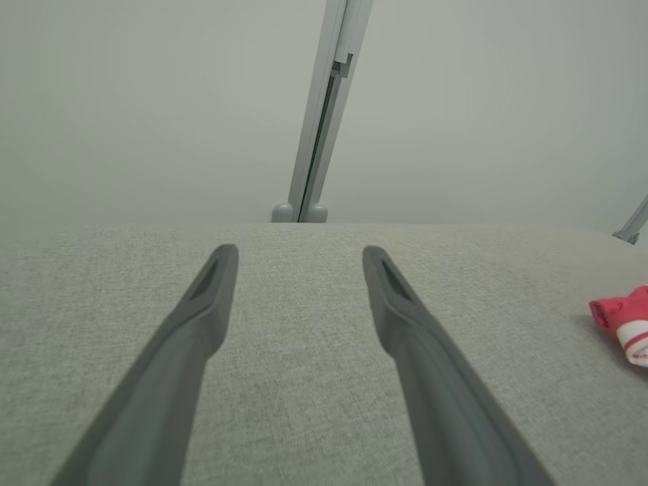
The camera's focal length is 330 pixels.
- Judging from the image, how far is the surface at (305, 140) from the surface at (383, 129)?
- I'd say 5.7 in.
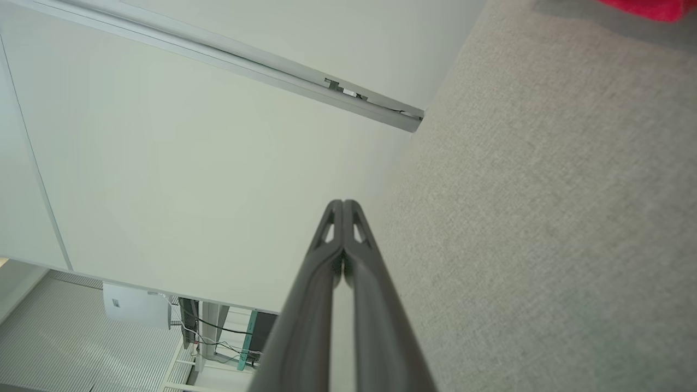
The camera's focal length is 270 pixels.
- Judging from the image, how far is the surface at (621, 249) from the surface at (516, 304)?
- I'd say 2.5 in.
